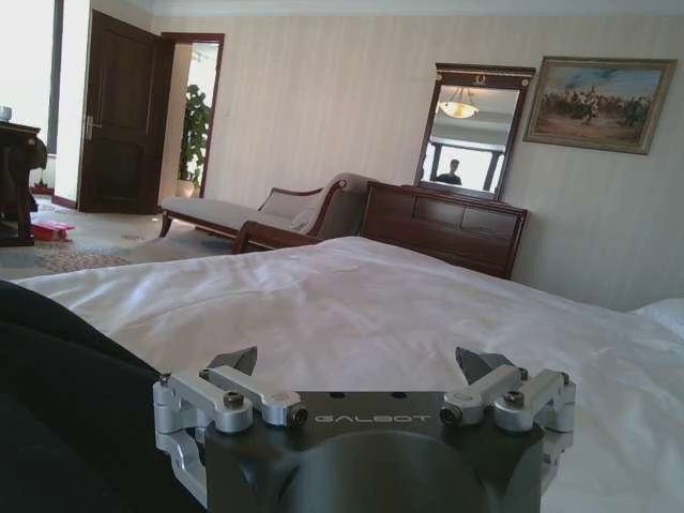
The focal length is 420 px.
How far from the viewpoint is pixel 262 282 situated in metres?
0.839

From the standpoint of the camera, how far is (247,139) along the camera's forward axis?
4.327 m

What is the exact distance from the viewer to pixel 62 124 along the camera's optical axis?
14.496ft

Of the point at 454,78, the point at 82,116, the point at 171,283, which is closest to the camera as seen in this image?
the point at 171,283

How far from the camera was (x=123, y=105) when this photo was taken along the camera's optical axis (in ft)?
14.883

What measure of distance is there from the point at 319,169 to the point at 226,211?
95.2 centimetres

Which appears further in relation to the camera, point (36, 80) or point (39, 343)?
point (36, 80)

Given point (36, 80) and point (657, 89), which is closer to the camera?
point (657, 89)

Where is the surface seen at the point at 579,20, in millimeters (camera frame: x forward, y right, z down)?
(2969, 1683, -1670)

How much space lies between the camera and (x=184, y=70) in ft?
16.545

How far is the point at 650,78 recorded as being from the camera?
110.44 inches

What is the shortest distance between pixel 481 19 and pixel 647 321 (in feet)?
9.554

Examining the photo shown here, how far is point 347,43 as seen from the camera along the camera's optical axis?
3.762 metres

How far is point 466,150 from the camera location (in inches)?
131.41

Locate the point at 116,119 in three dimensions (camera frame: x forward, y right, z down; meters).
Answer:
(4.505, -2.453, -1.491)

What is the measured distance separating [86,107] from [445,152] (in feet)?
11.891

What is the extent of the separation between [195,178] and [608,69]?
4586 millimetres

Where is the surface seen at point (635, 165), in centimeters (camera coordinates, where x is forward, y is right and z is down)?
(288.5, 202.0, -62.8)

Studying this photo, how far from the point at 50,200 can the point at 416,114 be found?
4.057 m

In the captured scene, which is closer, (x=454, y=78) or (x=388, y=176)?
(x=454, y=78)

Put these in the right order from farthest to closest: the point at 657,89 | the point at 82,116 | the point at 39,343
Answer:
the point at 82,116 > the point at 657,89 > the point at 39,343

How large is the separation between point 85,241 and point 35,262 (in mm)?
734

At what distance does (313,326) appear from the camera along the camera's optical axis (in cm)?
65.1
